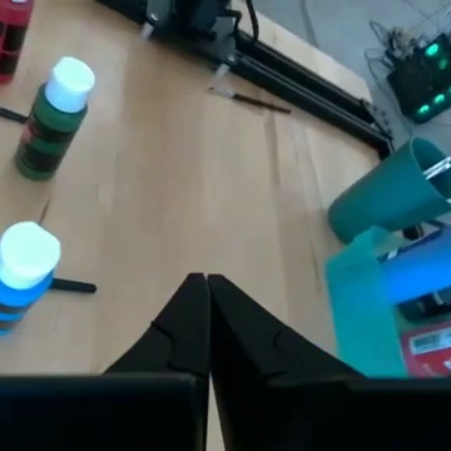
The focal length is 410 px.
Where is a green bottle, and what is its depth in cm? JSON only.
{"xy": [57, 114], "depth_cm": 25.7}
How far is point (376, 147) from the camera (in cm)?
64.3
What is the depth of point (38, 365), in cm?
25.5
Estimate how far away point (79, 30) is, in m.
0.420
